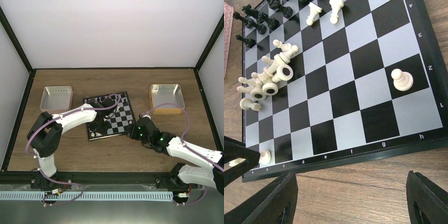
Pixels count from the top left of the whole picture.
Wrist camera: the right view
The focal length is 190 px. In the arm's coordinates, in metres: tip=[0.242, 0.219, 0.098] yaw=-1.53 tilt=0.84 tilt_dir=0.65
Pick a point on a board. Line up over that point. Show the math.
Board: pixel (347, 99)
Where the gripper would land: (403, 173)
Error right in the image ≈ -0.046 m
Error up in the image ≈ 0.070 m
Image right, in the arm's axes = (cos(yaw), sin(yaw)) = (cos(-1.53), sin(-1.53)) = (0.041, -0.999)
Image up, in the arm's axes = (-sin(yaw), cos(yaw)) = (0.999, 0.041)
Move = error right · image right + error up · image up = -0.046 · (0.041, -0.999) + 0.070 · (0.999, 0.041) = (0.068, 0.049) m
Target = tip + move = (0.242, 0.219) + (0.068, 0.049) = (0.310, 0.268) m
Distance to move = √(0.068² + 0.049²) = 0.084 m
Lined up before moving (within 0.02 m)? 0.084 ≥ 0.02, so no
